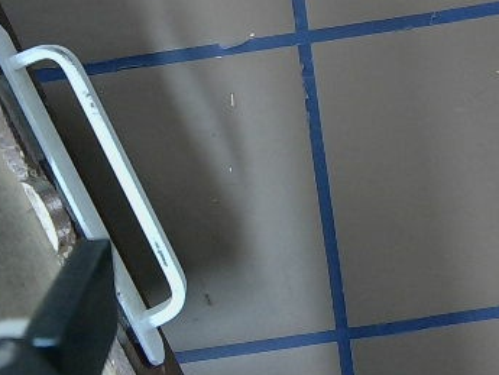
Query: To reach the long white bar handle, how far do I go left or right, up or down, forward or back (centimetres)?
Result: left by 8.1, down by 12.6, forward by 18.2
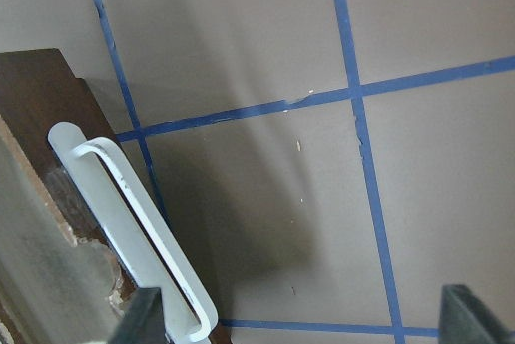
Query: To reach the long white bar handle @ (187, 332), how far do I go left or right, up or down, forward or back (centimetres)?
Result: left by 7.4, down by 10.9, forward by 16.4
